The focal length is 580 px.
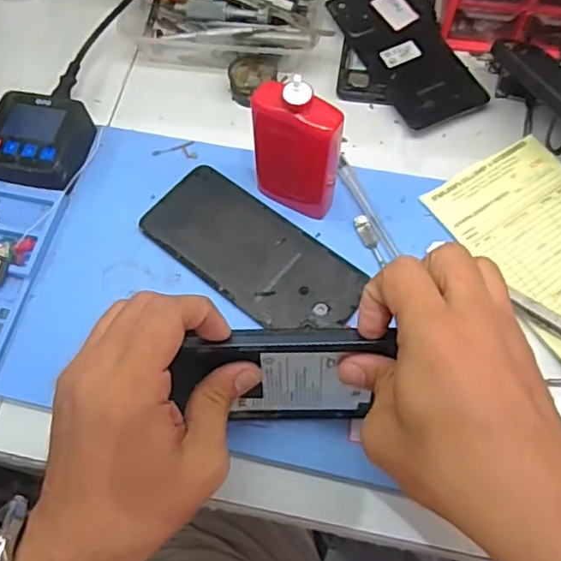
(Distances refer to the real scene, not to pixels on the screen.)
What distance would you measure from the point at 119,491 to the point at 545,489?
175 mm

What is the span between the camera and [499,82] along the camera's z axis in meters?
0.485

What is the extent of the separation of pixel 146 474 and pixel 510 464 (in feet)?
0.502

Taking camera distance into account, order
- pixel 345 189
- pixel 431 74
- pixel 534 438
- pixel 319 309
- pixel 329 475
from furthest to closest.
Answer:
pixel 431 74 → pixel 345 189 → pixel 319 309 → pixel 329 475 → pixel 534 438

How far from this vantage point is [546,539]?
23.1cm

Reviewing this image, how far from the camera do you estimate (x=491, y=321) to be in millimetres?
266

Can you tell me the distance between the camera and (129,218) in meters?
0.421

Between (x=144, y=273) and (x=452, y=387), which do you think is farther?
(x=144, y=273)

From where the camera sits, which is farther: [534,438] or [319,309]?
[319,309]

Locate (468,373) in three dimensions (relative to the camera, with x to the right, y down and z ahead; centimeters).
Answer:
(7.8, 3.9, 24.9)

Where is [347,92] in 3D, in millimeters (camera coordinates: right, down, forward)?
(55, -155, 478)

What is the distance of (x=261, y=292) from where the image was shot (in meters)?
0.397

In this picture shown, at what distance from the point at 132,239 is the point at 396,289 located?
0.213 metres

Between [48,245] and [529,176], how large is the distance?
0.355 m

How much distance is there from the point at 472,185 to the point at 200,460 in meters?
0.283

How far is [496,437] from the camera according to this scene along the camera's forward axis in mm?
241

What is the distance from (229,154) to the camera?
451 mm

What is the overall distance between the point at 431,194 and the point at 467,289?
0.169 metres

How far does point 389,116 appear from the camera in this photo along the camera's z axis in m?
0.473

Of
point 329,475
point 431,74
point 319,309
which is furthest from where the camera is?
point 431,74

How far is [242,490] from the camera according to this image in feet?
1.172

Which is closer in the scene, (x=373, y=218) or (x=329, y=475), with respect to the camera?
(x=329, y=475)

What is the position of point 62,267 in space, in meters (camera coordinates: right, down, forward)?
(-0.154, -0.009, 0.406)
